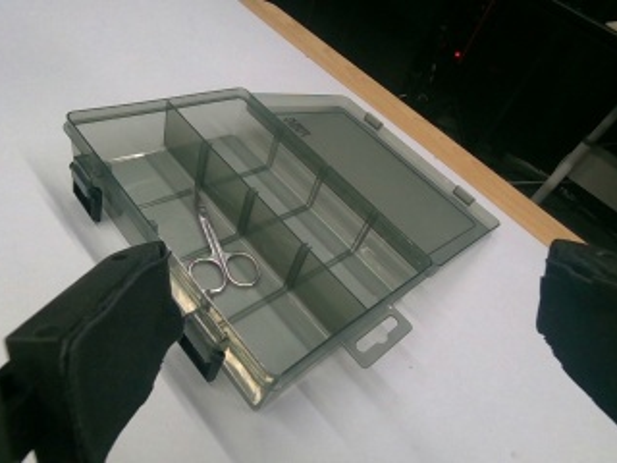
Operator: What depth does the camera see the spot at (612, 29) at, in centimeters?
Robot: It's 91.4 centimeters away.
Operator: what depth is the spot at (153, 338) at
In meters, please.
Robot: 0.083 meters.
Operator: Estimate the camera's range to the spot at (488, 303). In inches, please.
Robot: Approximately 12.1 inches.
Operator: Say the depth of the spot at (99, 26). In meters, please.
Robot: Roughly 0.400 meters from the viewpoint.
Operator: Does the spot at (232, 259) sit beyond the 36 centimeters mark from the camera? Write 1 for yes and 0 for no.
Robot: 0
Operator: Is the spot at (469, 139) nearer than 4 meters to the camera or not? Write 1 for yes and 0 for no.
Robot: 1
